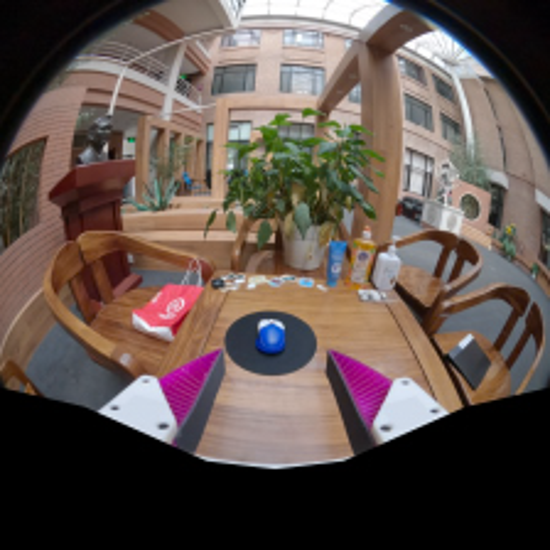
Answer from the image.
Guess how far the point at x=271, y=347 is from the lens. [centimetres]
43.4 cm
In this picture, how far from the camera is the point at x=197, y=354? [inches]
16.7 in
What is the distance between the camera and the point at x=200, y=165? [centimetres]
593.3 cm
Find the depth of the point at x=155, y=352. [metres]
0.595 m
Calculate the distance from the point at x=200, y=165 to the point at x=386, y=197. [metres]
6.196 m
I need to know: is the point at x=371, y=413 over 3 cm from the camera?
Yes
